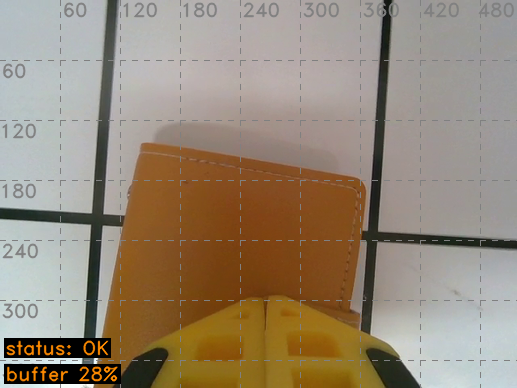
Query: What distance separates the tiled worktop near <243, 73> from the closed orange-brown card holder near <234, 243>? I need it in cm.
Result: I'd say 6.1 centimeters.
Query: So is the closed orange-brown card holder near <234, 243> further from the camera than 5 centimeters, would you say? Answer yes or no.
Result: yes
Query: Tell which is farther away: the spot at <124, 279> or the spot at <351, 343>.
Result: The more distant is the spot at <124, 279>.
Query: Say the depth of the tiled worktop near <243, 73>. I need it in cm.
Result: It's 11.4 centimeters away.
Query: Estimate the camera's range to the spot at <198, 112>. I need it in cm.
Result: About 11.3 centimeters.
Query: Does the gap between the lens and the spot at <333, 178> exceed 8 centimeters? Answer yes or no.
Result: yes
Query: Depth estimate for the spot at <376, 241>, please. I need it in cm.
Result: 11.9 centimeters or so.
